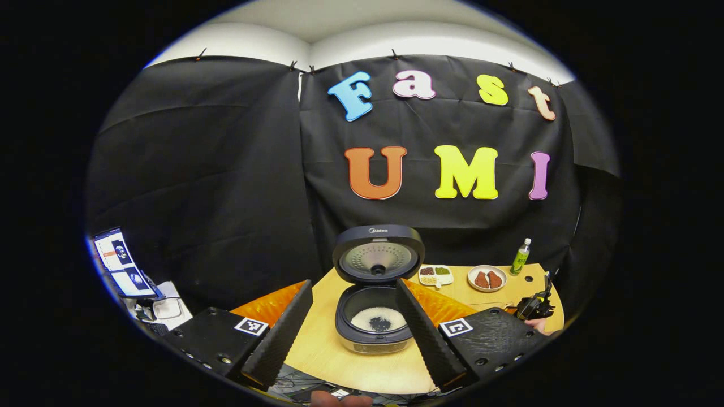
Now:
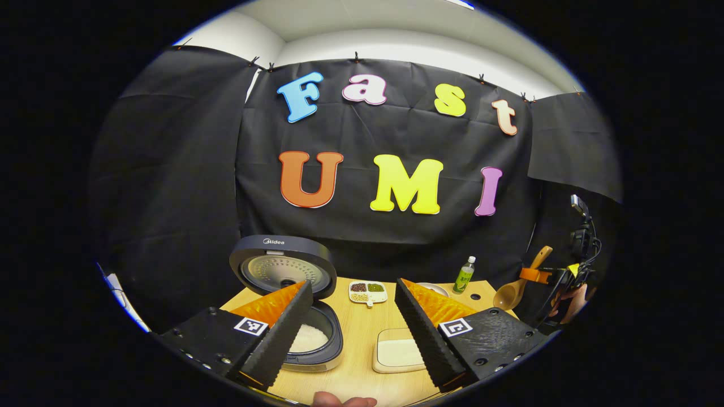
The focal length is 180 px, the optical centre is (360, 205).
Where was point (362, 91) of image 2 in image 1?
[411, 87]
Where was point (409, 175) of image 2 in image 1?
[468, 163]
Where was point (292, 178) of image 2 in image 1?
[360, 173]
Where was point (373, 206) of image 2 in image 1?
[438, 194]
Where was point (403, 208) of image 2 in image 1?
[465, 194]
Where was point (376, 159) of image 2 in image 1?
[437, 150]
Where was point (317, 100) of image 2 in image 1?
[370, 98]
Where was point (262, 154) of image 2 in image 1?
[326, 152]
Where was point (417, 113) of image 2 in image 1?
[466, 105]
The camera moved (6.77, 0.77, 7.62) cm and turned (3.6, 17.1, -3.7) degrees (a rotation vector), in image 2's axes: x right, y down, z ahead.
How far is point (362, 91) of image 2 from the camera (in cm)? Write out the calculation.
Match in image 1: (411, 87)
Lens distortion: too large to triangulate
Depth by eye: about 74.7 cm
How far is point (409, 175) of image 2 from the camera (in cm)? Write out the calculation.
Match in image 1: (468, 163)
Lens distortion: too large to triangulate
Depth by eye: about 80.2 cm
